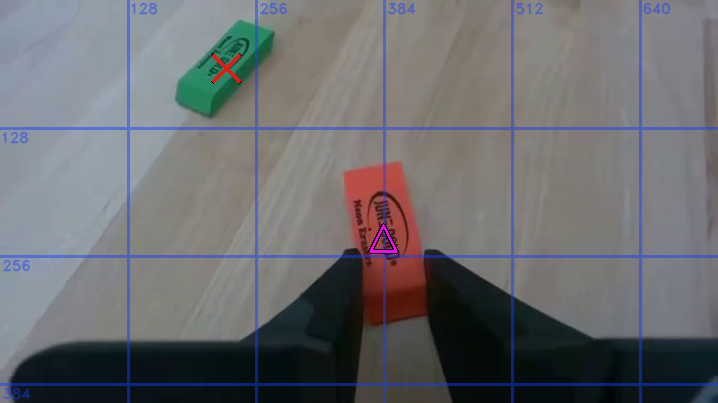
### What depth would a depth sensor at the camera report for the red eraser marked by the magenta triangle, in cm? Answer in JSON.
{"value_cm": 10.9}

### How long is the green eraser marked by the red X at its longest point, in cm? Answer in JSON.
{"value_cm": 4.6}

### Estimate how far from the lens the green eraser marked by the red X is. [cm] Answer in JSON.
{"value_cm": 14.5}

